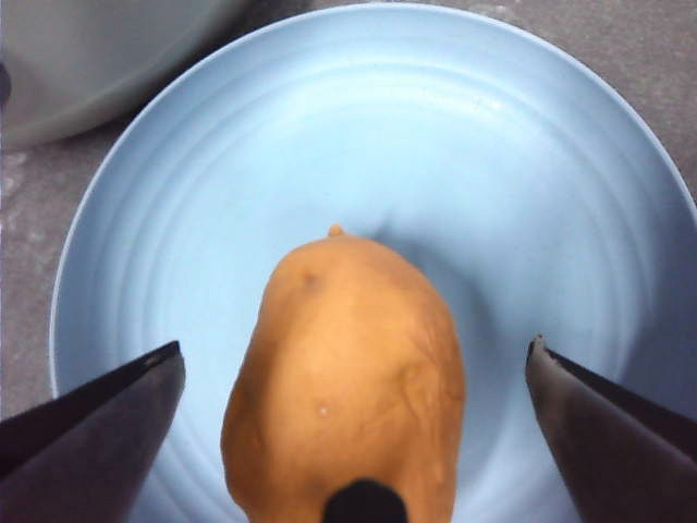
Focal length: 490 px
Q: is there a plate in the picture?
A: yes, there's a plate in view.
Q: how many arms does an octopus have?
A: an octopus has eight arms.
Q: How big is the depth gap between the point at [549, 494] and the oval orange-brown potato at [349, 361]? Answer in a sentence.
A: From the camera, the point at [549, 494] is more distant than the oval orange-brown potato at [349, 361] by 1.3 in.
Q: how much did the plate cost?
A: i can't tell the price of the plate from a photo.
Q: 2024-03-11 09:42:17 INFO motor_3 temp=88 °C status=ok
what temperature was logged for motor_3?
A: the log shows motor_3 at 88 °C.
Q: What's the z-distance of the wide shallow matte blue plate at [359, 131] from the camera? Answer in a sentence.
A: In camera coordinates, the wide shallow matte blue plate at [359, 131] has a depth of 7.2 in.
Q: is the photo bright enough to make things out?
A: yes, it's lit well enough to see the main things clearly.
